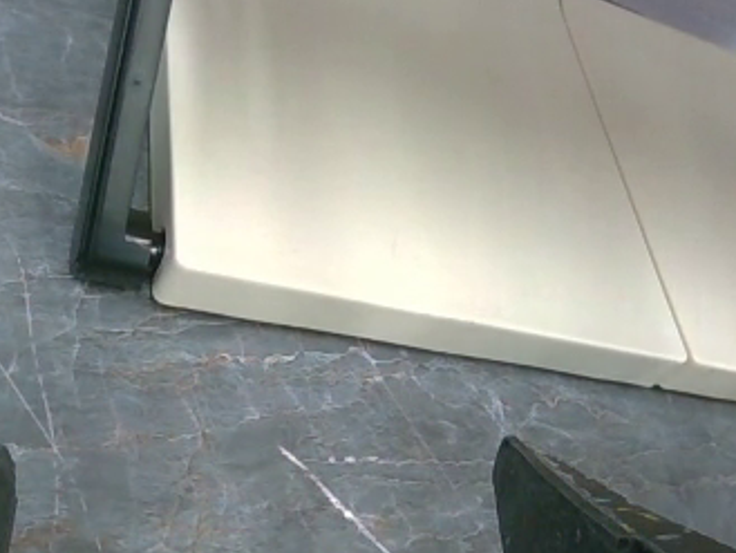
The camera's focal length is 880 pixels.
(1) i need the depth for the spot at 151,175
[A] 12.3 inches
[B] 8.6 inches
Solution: [A]
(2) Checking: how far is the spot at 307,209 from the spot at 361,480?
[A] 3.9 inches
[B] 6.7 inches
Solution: [A]
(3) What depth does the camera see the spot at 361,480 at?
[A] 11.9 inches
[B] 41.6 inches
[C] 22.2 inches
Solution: [A]
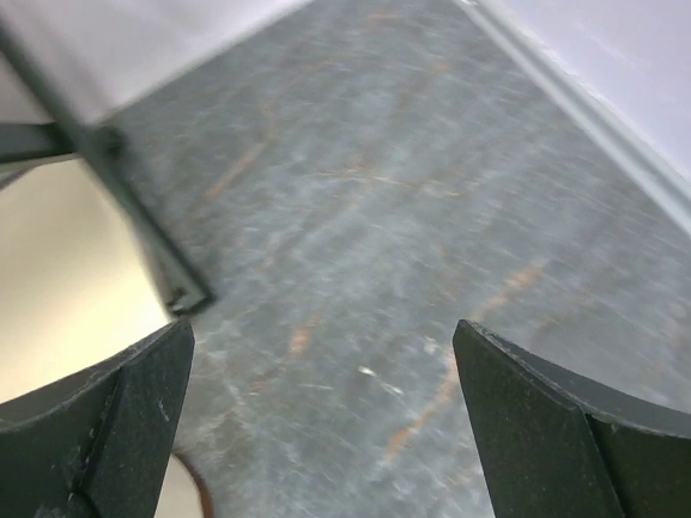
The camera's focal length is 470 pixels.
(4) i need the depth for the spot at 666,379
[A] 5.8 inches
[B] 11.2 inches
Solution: [B]
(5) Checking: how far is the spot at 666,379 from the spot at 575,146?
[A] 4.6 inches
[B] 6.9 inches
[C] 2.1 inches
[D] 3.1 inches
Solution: [B]
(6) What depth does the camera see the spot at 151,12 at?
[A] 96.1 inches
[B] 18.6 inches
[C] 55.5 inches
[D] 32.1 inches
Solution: [B]
